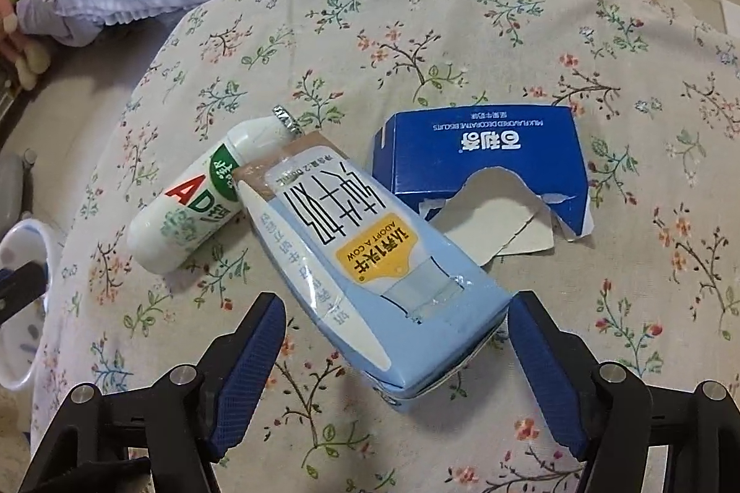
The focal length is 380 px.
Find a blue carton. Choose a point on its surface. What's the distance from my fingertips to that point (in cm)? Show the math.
Where the fingertips would meet: at (401, 305), depth ≈ 12.9 cm
Blue carton: at (427, 151), depth ≈ 17.6 cm
Ahead = object depth − fingertip depth = 17.6 − 12.9 = 4.7 cm
Right of the fingertips ≈ 1.3 cm
Down from the fingertips ≈ -5.9 cm
Straight-line distance = √(ahead² + right² + down²) = √(4.7² + 1.3² + (-5.9)²) = 7.7 cm
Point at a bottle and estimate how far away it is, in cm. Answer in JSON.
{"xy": [201, 201], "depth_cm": 17.4}
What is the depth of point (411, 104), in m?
0.213
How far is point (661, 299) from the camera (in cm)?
14.6
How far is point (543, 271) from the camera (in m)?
0.163
